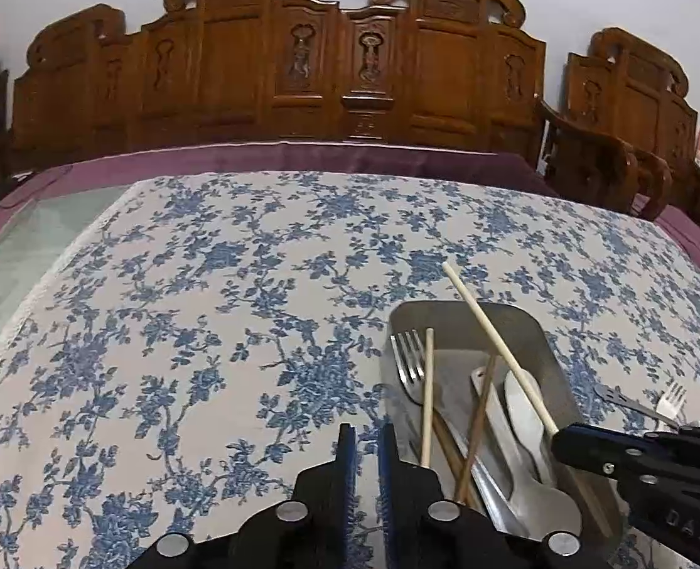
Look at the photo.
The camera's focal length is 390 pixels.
Query: Estimate the camera's range to the spot at <570, 233>.
Result: Around 538 millimeters.
Query: What's the depth to the spot at <228, 427>?
Result: Around 253 millimeters.
Query: Where along the depth axis is the spot at <464, 98>, counting from the camera?
Result: Around 1147 millimeters.
Query: Farther one, the spot at <581, 279> or the spot at <232, 152>?
Result: The spot at <232, 152>.
Query: How far back from the lens is the spot at <382, 274>?
Result: Around 410 millimeters.
Query: At what distance from the camera does the spot at <665, 149> appear?
Result: Around 1127 millimeters.
